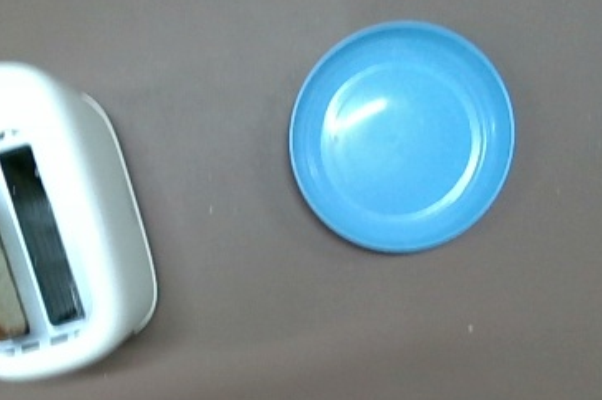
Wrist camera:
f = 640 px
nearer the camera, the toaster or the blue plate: toaster
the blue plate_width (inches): 7.8
